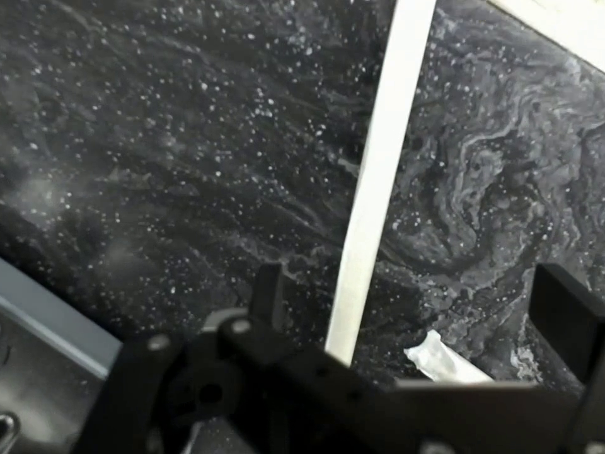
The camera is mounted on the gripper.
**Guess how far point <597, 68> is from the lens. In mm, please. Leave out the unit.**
177

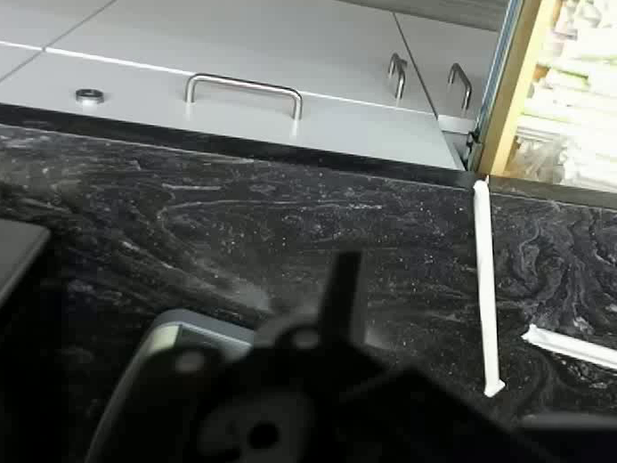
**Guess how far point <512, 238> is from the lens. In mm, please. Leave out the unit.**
567

